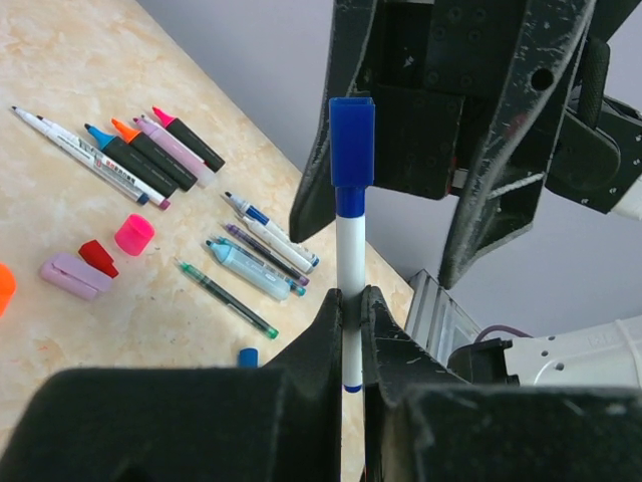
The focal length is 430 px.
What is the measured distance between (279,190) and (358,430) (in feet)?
1.732

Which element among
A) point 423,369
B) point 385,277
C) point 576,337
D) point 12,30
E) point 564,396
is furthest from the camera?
point 385,277

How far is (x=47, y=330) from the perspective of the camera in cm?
31.7

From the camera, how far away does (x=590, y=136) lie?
23.1 cm

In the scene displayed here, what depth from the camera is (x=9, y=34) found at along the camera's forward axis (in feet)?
1.469

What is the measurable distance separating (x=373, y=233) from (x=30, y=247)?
507 millimetres

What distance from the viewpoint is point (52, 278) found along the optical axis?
13.08 inches

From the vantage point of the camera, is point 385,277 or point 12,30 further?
point 385,277

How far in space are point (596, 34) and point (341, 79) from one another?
0.158m

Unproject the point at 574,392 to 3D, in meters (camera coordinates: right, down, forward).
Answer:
(0.020, 0.012, 0.033)

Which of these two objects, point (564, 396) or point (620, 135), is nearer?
point (564, 396)

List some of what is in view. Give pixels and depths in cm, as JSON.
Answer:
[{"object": "white marker", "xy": [352, 251], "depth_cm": 13.6}]

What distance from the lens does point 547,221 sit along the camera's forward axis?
0.638 m

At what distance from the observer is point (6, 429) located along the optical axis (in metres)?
0.273

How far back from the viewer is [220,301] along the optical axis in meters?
0.430

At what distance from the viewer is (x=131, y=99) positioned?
20.15 inches

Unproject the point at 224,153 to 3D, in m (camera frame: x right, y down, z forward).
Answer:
(-0.123, -0.113, 0.569)

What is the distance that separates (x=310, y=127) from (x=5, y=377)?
52.2 centimetres
